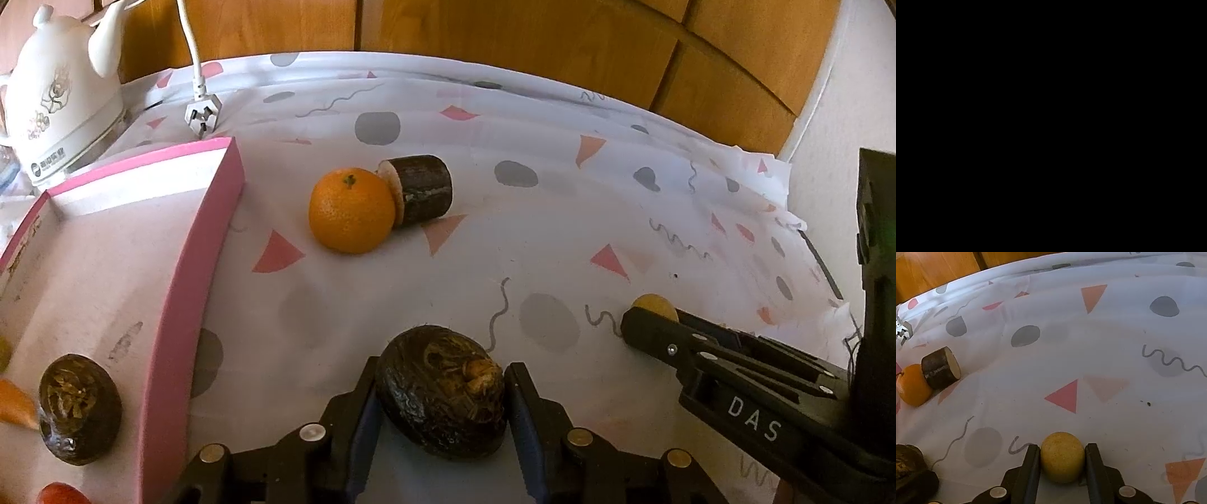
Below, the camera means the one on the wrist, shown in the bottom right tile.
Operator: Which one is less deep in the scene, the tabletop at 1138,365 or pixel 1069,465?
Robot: Pixel 1069,465 is closest.
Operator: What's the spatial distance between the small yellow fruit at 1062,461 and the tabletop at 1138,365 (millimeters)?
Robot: That's roughly 92 mm.
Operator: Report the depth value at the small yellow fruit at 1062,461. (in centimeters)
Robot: Roughly 10.4 cm from the viewpoint.
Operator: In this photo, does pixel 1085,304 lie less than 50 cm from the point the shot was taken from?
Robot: Yes.
